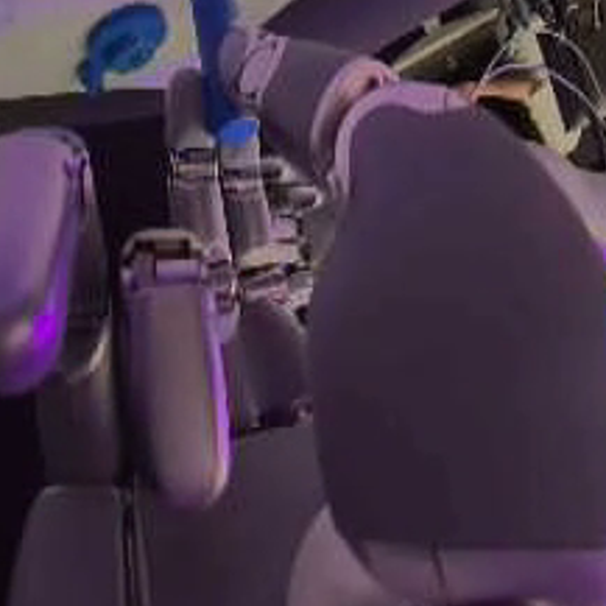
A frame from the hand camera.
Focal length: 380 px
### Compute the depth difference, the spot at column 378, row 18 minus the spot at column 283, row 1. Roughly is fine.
The gap is 152 mm.

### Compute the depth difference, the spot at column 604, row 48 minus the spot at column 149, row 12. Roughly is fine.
The gap is 805 mm.

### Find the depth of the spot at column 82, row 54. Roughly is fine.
Somewhere near 223 mm.

